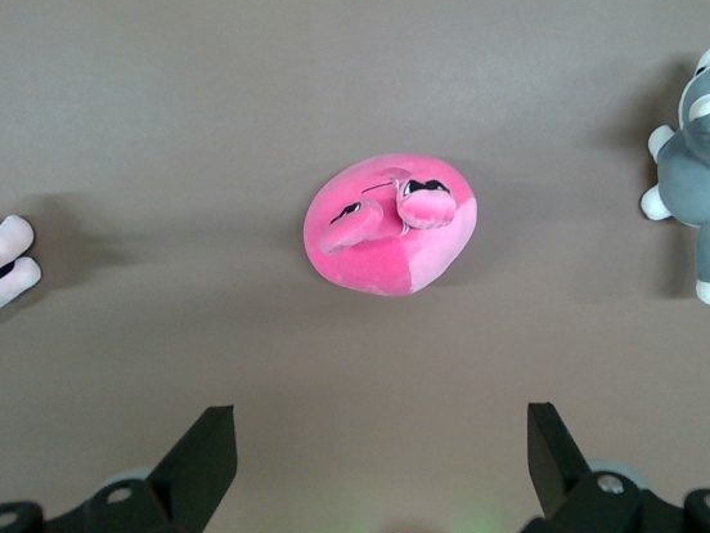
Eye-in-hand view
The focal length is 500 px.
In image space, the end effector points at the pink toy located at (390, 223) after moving up.
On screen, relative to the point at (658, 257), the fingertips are lower.
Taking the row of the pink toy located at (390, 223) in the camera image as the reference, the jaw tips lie below it.
